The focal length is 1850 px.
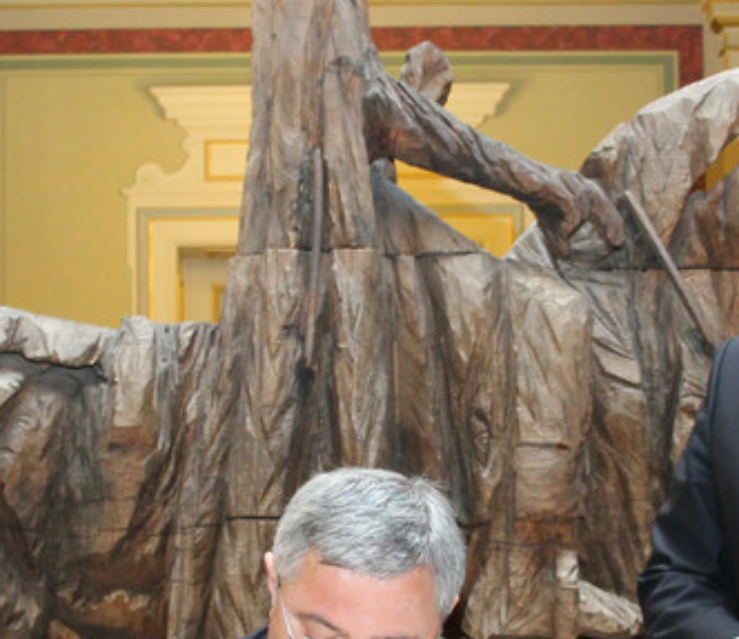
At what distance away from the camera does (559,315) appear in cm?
382

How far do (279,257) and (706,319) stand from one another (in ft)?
2.97

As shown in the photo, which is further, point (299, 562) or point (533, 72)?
point (533, 72)

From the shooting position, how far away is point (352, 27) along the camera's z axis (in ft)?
12.4

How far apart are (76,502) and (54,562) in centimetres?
14

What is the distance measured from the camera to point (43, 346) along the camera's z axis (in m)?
3.92

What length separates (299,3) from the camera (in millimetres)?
3765

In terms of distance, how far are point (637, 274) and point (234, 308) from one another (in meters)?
0.86

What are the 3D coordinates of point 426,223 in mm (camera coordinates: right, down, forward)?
(120, -200, 3930)

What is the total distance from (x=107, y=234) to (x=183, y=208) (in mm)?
415

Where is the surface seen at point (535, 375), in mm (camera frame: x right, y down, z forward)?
(341, 115, 3792)

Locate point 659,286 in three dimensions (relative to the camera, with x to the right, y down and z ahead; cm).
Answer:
(62, -7, 394)

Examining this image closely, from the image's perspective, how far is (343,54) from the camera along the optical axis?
3773 mm

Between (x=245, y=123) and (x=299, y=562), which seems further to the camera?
(x=245, y=123)

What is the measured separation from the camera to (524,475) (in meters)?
3.77

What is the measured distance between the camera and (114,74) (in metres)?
9.79

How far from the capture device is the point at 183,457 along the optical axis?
12.7 ft

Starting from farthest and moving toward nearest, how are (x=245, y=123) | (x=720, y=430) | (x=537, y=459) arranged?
(x=245, y=123) → (x=537, y=459) → (x=720, y=430)

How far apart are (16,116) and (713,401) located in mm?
7533

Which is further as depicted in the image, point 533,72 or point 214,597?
point 533,72

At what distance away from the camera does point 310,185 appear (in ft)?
12.5

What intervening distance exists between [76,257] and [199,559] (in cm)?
598

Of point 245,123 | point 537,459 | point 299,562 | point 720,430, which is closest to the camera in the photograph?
point 299,562
